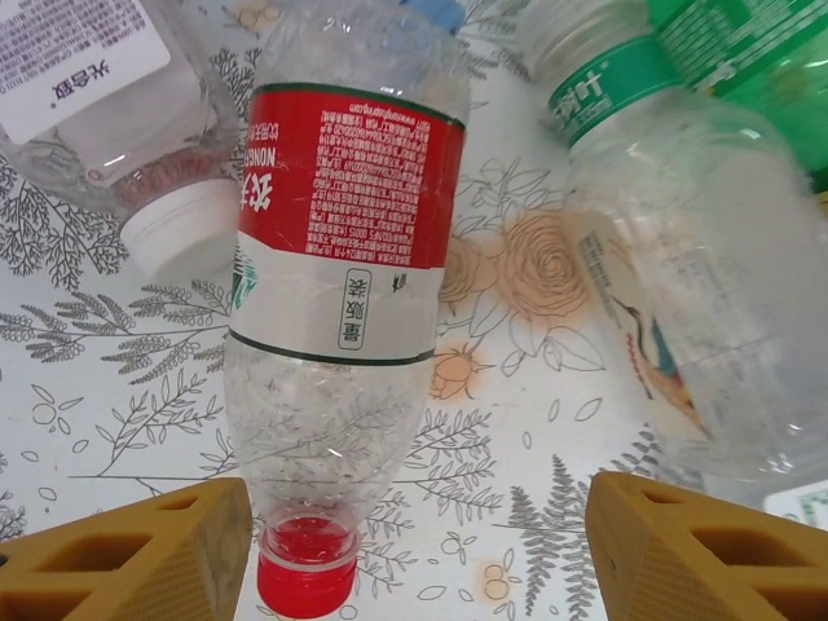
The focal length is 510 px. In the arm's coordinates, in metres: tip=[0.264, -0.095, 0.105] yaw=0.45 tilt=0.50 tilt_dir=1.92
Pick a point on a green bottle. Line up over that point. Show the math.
Green bottle: at (754, 52)
Going straight down, the gripper lands at: (408, 443)
Offset right in the image ≈ 0.104 m
Offset up in the image ≈ 0.113 m
Image right, in the arm's axes = (cos(yaw), sin(yaw)) = (cos(0.45), sin(0.45)) = (0.900, 0.435)
Image up, in the arm's axes = (-sin(yaw), cos(yaw)) = (-0.435, 0.900)
Move = offset right · image right + offset up · image up = 0.104 · (0.900, 0.435) + 0.113 · (-0.435, 0.900) = (0.044, 0.147) m
Target = tip + move = (0.264, -0.095) + (0.044, 0.147) = (0.308, 0.052) m
Distance to move = √(0.044² + 0.147²) = 0.153 m
Lined up to begin with (within 0.02 m)? 0.153 ≥ 0.02, so no
